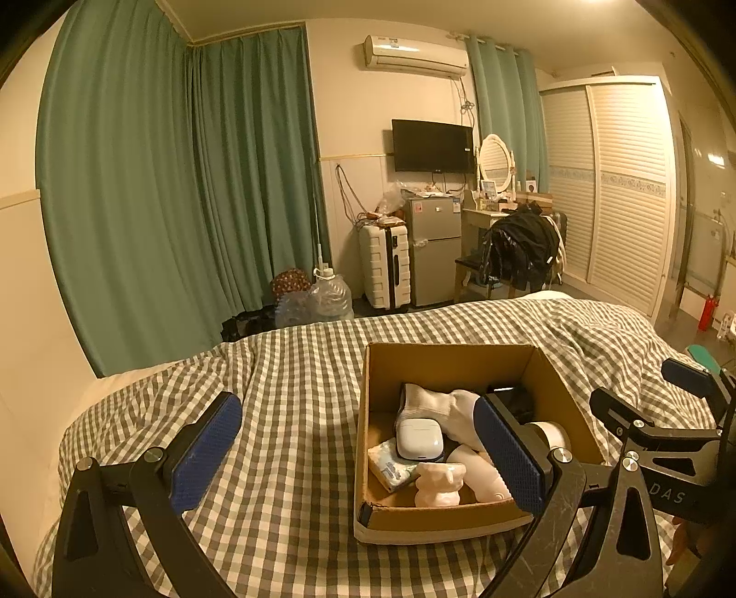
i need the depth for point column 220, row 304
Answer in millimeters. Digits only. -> 2007
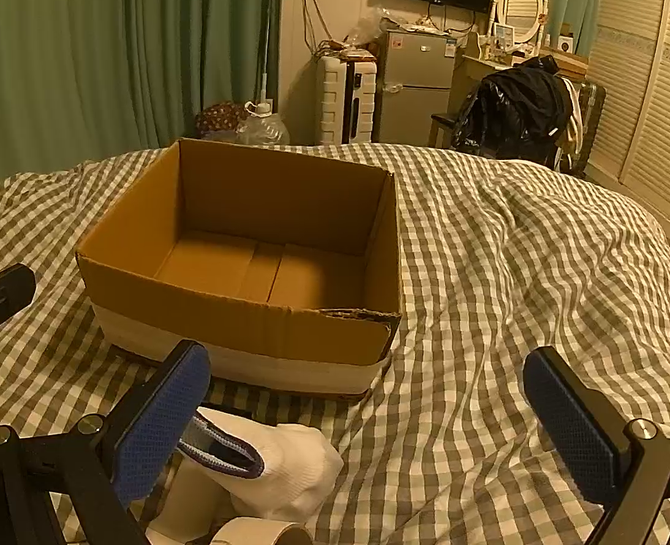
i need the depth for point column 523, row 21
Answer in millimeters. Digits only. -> 1872
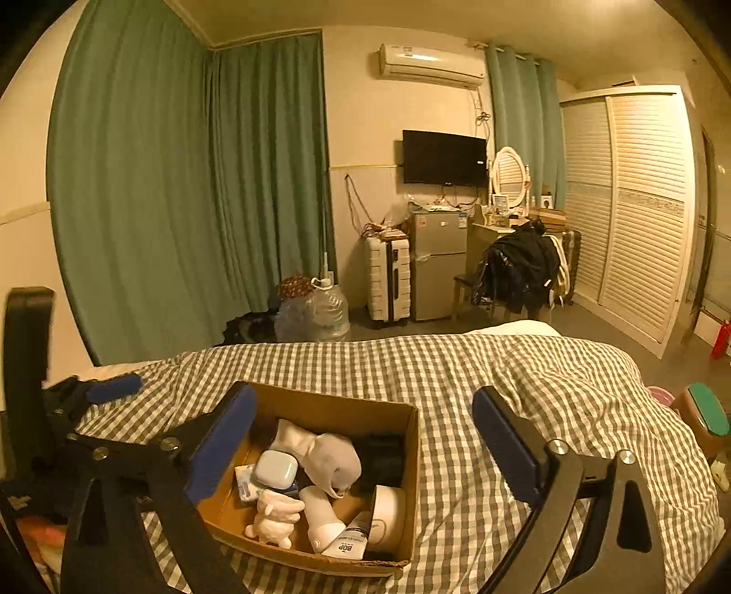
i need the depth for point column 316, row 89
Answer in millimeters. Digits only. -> 1779
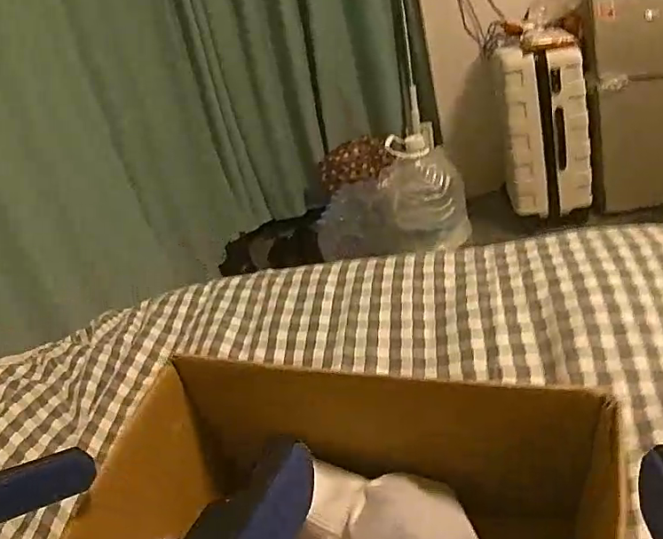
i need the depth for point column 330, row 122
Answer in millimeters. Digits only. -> 2302
